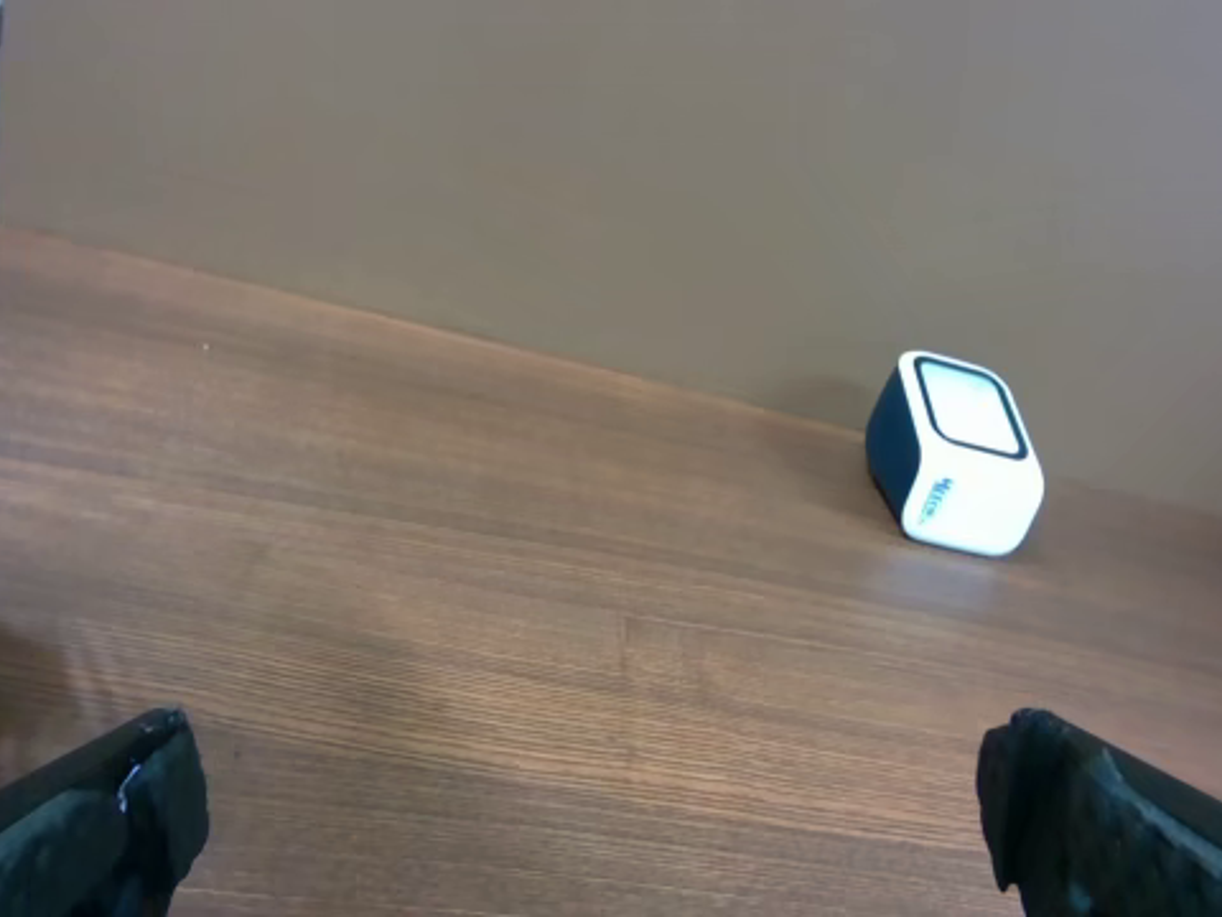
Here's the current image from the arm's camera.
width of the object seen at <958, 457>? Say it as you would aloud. One hundred twenty millimetres
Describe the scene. A brown wood-grain surface runs along a plain grey-brown wall. A small white and dark blue device with rounded corners and a square window sits toward the right, near the wall. Two dark gripper fingers show at the lower left and lower right corners.
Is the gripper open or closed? The gripper is open.
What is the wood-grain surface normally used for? Putting things on
